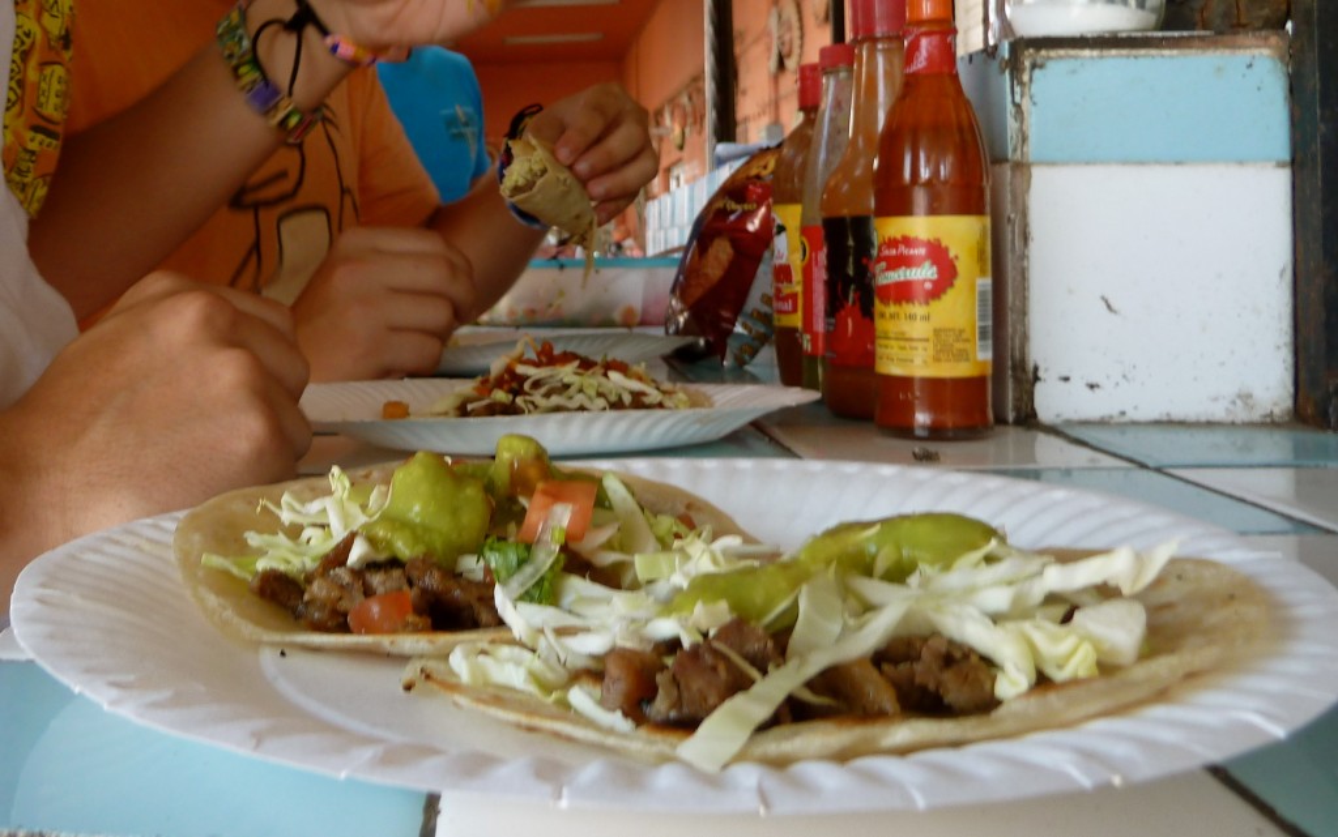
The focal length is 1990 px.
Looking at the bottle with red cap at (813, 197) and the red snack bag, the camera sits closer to the bottle with red cap.
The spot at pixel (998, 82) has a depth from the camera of thirty-six inches.
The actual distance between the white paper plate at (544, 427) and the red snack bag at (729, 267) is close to fifteen inches.
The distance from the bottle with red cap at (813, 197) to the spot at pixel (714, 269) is nine inches.
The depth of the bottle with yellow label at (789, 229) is thirty-nine inches.
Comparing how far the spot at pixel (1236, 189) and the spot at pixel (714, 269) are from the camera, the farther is the spot at pixel (714, 269).
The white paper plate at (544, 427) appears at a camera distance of thirty-one inches.
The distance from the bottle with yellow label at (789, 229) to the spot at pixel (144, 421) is fifteen inches.
